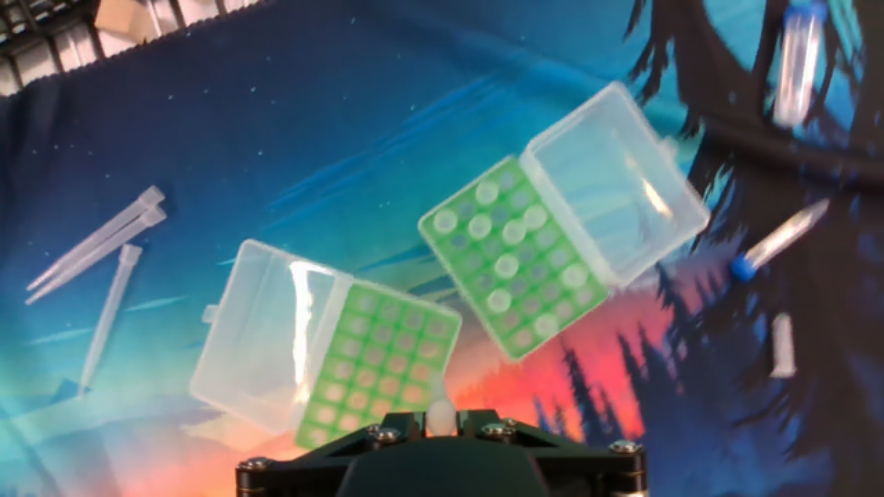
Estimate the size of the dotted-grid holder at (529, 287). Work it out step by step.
Real size ≈ 12.4 cm
Edge pixels: (463, 189), (560, 330)
Size in the image = √((560 - 463)² + (330 - 189)²) = 171 px
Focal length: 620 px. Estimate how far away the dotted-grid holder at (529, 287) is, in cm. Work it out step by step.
Depth = focal length · real size / size in the image = 620 · 12.4 / 171 = 45.0 cm
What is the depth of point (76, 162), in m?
0.579
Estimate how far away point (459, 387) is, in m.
0.584
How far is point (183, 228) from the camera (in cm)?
58.1
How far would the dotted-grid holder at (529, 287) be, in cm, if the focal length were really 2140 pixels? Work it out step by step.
Depth = focal length · real size / size in the image = 2140 · 12.4 / 171 = 155.2 cm
